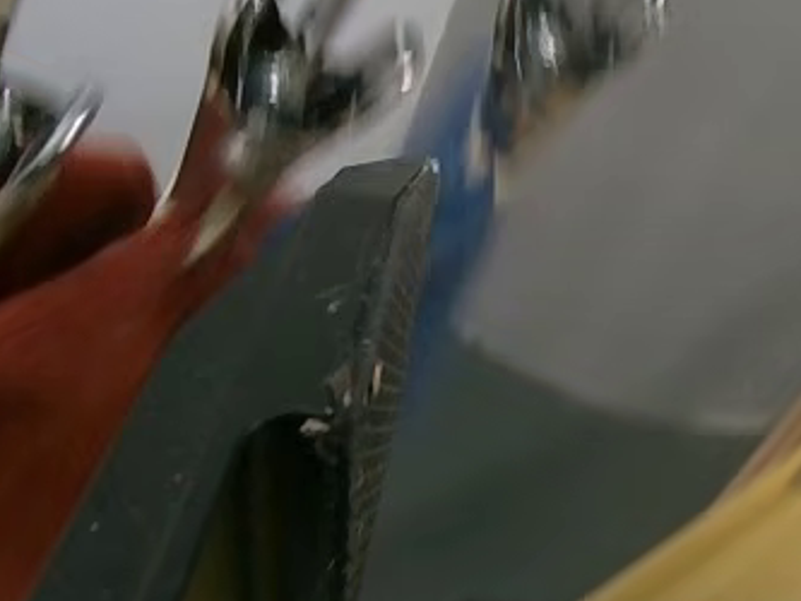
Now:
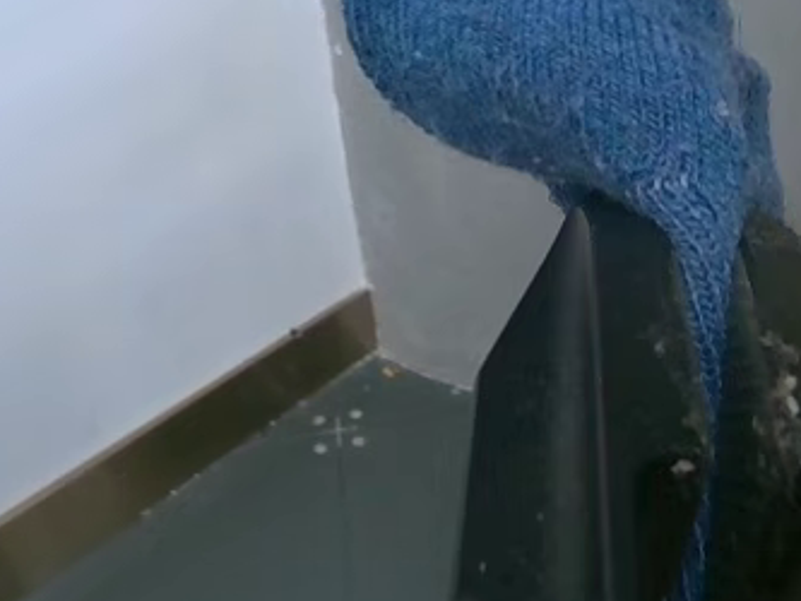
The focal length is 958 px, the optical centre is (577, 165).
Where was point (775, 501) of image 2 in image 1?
on the gripper
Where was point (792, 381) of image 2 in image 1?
on the gripper
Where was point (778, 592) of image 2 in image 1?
on the gripper
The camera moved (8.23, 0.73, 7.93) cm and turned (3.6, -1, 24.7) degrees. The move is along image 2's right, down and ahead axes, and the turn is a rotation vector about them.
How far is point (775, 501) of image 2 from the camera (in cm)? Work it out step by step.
Same point in image 1: it moves with the camera, so can't triangulate
Depth by eye: about 6.5 cm
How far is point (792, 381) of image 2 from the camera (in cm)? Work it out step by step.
Same point in image 1: it moves with the camera, so can't triangulate
Depth by eye: about 6.9 cm
